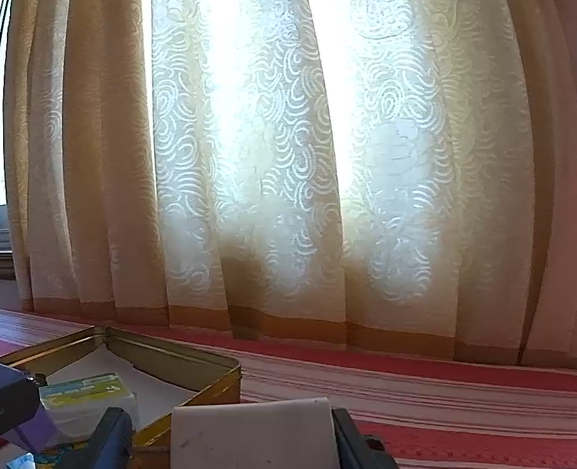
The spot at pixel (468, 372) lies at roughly 43.5 centimetres from the camera.
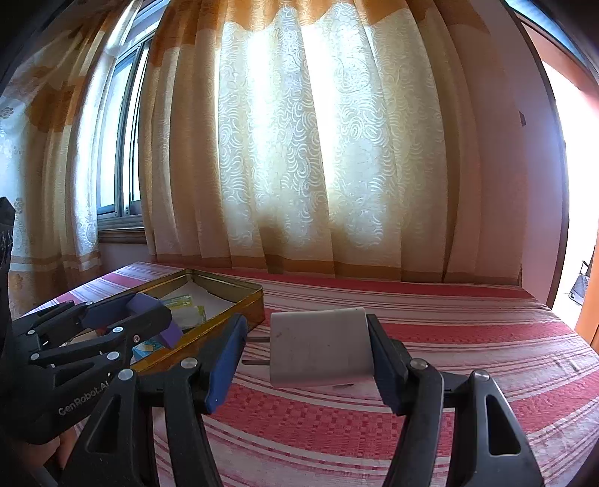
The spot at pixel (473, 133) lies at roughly 32.8 centimetres from the camera.
